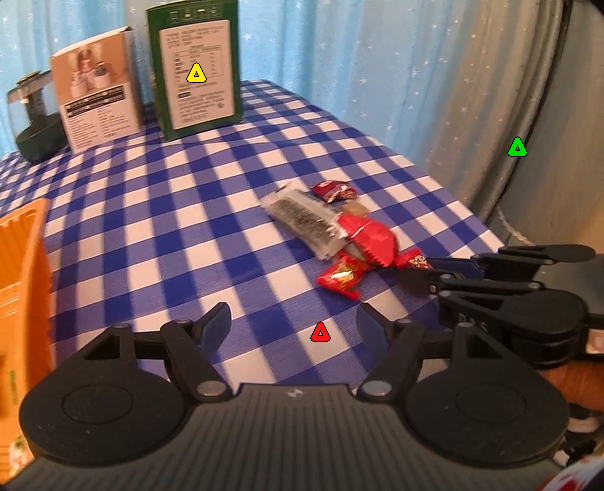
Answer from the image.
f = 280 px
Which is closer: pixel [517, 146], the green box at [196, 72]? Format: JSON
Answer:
{"result": "green box at [196, 72]"}
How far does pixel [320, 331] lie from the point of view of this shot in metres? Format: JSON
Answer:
{"result_m": 0.192}
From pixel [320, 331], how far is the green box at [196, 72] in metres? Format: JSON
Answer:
{"result_m": 0.353}
